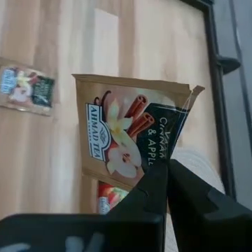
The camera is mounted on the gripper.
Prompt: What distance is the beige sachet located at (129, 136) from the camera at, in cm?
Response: Looks like 12.5cm.

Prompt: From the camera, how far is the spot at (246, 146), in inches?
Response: It's 76.9in away.

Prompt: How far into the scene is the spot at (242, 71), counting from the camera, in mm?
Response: Approximately 2183mm.

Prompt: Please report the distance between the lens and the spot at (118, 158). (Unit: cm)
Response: Somewhere near 13.1cm.

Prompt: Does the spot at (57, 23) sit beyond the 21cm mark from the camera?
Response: yep

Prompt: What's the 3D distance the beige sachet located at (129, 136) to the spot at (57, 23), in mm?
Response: Looks like 308mm.

